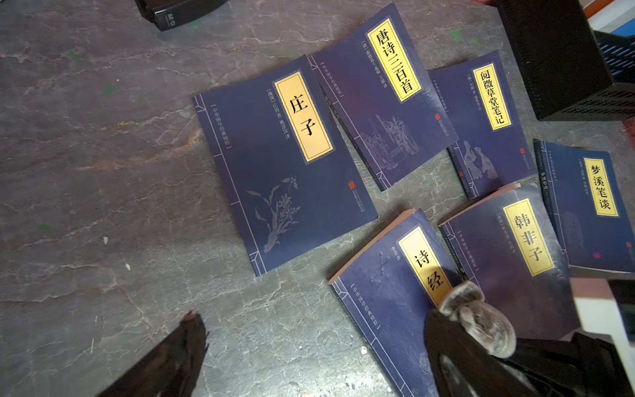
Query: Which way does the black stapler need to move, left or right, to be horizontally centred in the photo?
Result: Right
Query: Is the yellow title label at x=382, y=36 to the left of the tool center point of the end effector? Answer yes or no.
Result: No
